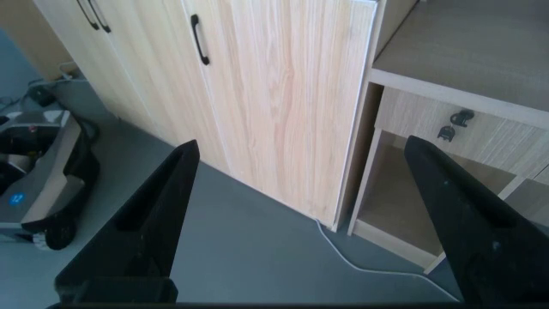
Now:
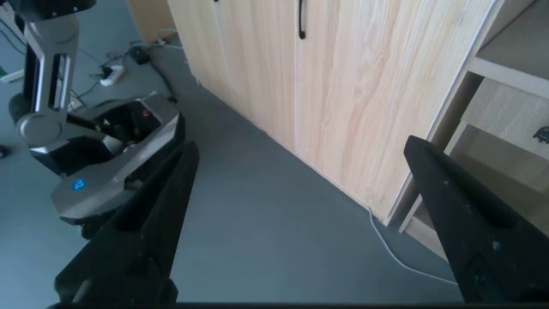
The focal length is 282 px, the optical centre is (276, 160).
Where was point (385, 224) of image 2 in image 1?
[334, 230]
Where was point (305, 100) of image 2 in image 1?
[227, 125]
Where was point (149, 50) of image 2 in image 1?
[54, 88]
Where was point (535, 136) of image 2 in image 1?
[439, 135]
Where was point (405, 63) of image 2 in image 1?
[310, 79]
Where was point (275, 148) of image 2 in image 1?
[212, 174]
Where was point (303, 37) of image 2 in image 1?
[207, 62]
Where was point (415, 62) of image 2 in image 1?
[319, 77]
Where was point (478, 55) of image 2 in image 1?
[374, 66]
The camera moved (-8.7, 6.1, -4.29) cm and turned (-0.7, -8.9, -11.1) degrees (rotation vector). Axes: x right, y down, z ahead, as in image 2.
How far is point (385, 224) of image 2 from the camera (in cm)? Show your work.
Same point in image 1: (334, 230)
Lens distortion: small
With the camera's turn undone = (334, 230) rotated by (0.7, 8.9, 11.1) degrees = (366, 244)
Shift in y = 244 - 224 = 20 px
Pixels from centre = 244 - 160 = 84 px
Depth = (focal length * move down - pixels from centre * move ahead) / shift = (282 * 6.1 - 84 * (-4.29)) / 20 = (1720.2 - (-360.36)) / 20 = 2080.56 / 20 = 104.0 cm
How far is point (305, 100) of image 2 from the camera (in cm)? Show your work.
Same point in image 1: (227, 125)
Lens distortion: small
With the camera's turn undone = (227, 125) rotated by (0.7, 8.9, 11.1) degrees = (279, 117)
Shift in x = 279 - 305 = -26 px
Pixels from centre = 279 - 276 = 3 px
Depth = (focal length * move right - pixels from centre * move ahead) / shift = (282 * (-8.7) - 3 * (-4.29)) / (-26) = (-2453.4 - (-12.87)) / (-26) = -2440.53 / (-26) = 93.9 cm
